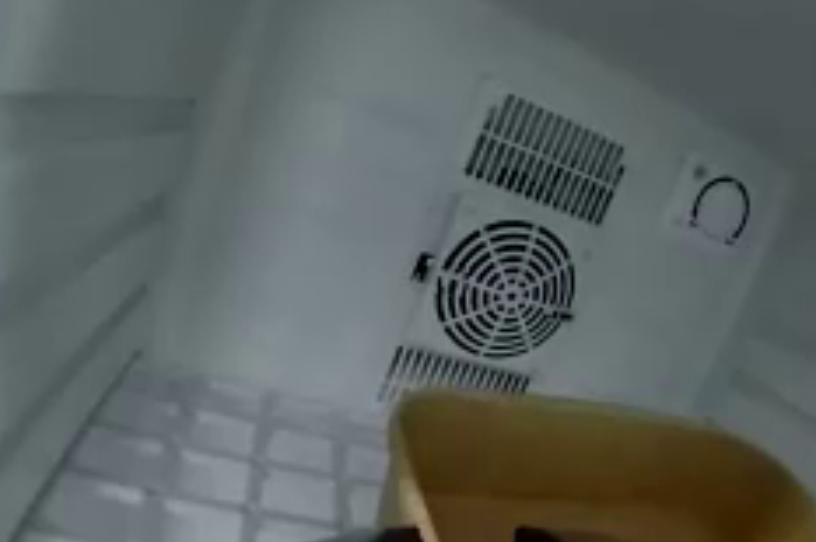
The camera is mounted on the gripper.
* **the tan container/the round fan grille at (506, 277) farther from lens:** The round fan grille
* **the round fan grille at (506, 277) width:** 7.7cm
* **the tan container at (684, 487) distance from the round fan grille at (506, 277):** 14.2cm
